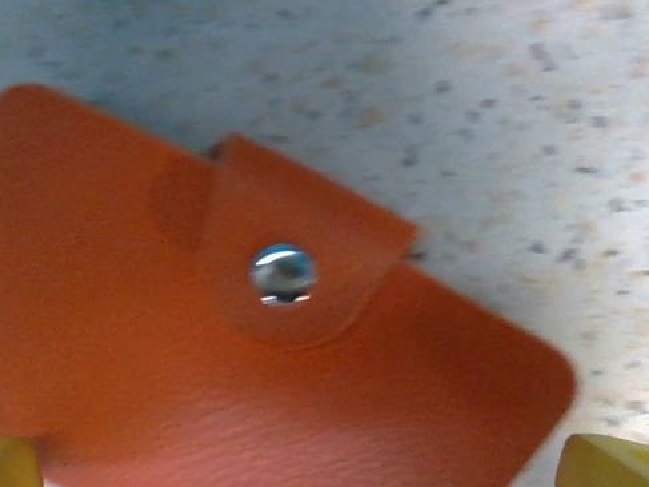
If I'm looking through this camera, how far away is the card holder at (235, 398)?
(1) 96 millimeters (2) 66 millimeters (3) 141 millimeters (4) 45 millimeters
1
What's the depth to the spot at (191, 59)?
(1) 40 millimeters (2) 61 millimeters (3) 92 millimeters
3
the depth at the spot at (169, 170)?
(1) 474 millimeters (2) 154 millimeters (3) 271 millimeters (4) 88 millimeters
4
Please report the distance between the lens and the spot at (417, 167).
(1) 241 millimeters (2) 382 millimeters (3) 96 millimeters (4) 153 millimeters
3
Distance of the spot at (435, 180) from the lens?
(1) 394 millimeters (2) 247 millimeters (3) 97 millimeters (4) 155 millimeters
3
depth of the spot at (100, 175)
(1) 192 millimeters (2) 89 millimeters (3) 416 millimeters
2
